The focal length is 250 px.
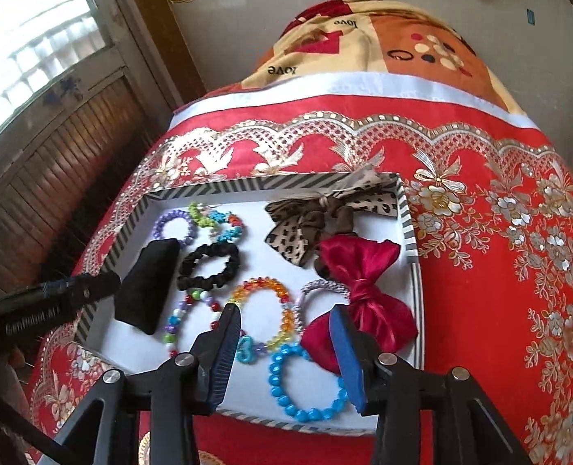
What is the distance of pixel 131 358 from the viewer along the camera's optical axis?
0.653ft

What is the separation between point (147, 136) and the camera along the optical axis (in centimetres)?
59.2

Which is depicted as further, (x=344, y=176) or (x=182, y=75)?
(x=182, y=75)

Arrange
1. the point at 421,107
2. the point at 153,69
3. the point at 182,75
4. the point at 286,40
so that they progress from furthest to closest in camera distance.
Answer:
the point at 182,75 → the point at 153,69 → the point at 286,40 → the point at 421,107

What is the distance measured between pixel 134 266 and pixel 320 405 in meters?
0.221

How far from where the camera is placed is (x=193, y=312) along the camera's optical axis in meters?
0.220

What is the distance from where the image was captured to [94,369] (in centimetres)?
19.8

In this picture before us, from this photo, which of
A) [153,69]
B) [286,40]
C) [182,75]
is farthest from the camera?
[182,75]

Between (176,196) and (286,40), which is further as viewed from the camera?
(286,40)

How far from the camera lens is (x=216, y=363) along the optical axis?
0.248 ft

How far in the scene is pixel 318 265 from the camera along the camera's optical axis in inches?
8.19

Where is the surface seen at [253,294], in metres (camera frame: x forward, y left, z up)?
(0.220, 0.030, -0.055)

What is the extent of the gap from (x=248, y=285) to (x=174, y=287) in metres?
0.087

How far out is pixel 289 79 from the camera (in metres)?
0.369

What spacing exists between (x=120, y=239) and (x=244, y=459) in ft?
0.928

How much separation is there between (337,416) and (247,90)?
0.473 m

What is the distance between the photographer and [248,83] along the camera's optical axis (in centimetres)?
39.8

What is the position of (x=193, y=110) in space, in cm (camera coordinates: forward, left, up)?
(42.8, 17.9, 24.0)

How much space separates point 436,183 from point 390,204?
86mm

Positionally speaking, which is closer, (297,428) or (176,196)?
(297,428)

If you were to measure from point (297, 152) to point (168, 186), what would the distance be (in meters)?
0.216

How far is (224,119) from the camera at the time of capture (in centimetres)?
38.8

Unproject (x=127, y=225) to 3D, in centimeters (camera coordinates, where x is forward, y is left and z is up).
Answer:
(28.6, 20.9, 1.1)
